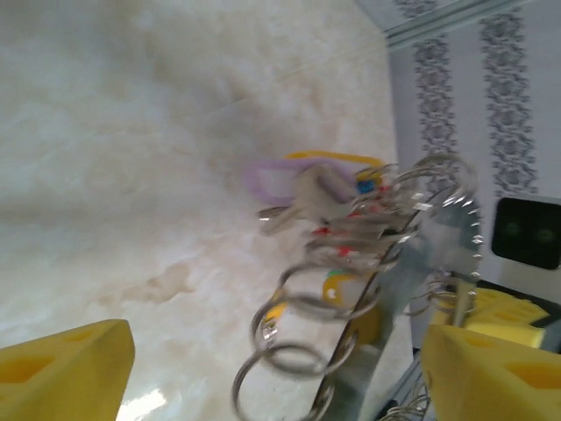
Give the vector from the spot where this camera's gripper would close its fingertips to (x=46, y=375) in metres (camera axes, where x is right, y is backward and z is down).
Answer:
(-0.044, 0.030, -0.004)

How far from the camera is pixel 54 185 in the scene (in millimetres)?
207

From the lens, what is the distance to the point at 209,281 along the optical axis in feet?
0.980

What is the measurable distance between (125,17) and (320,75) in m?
0.299

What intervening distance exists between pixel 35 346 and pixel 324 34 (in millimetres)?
541

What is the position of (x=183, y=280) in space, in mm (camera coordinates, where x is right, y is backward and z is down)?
(-73, -277, 54)

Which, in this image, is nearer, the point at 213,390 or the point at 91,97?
the point at 91,97

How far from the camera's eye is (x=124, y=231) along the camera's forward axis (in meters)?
0.240

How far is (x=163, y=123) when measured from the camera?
0.273 meters

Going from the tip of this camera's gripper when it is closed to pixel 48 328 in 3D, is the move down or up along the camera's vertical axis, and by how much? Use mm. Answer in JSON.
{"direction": "down", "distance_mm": 33}

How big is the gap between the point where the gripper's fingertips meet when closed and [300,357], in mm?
326

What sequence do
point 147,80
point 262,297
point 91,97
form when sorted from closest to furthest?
point 91,97
point 147,80
point 262,297

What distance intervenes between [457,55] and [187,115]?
0.696 m

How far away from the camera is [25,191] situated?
195mm

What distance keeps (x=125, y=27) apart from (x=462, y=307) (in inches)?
11.26

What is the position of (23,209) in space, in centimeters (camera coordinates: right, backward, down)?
(-14.2, -19.3, -0.2)

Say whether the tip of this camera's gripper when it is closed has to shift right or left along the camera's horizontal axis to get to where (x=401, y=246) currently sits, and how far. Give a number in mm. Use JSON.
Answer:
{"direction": "right", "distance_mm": 48}

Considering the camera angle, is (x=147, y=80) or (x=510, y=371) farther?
(x=147, y=80)

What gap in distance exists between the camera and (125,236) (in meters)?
0.241

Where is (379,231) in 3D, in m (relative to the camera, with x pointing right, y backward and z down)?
(0.041, -0.134, 0.007)

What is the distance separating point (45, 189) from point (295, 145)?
28.3 cm

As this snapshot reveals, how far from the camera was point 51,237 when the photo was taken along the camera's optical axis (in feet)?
0.667

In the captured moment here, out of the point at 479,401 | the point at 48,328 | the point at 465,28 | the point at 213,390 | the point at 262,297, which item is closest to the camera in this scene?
the point at 479,401

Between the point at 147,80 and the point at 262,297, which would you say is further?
the point at 262,297

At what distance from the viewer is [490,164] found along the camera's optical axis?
0.704 metres

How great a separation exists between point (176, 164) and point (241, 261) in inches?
4.40

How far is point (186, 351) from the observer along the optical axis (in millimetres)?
274
